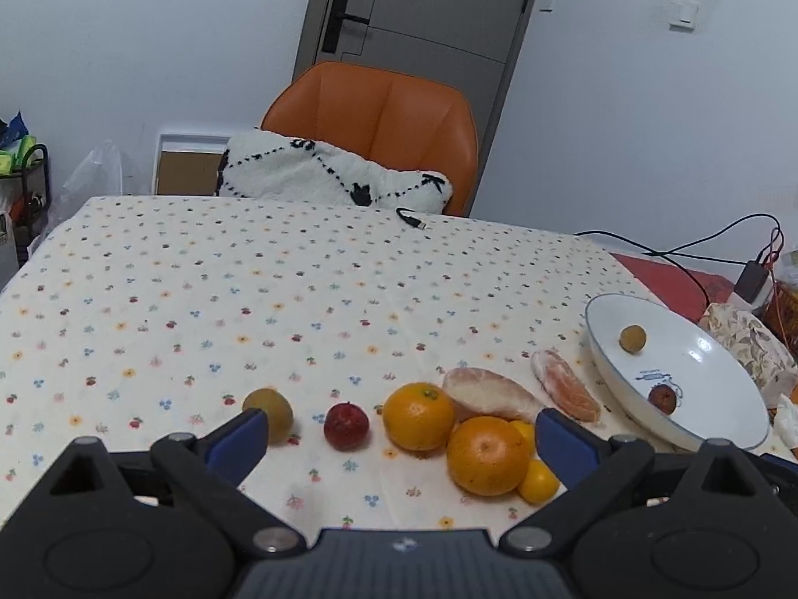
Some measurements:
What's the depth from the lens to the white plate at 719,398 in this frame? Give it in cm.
Approximately 32.3 cm
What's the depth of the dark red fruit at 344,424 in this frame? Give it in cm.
Approximately 21.3 cm
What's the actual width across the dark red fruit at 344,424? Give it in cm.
Approximately 2.3 cm
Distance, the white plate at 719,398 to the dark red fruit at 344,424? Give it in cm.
Approximately 34.8 cm
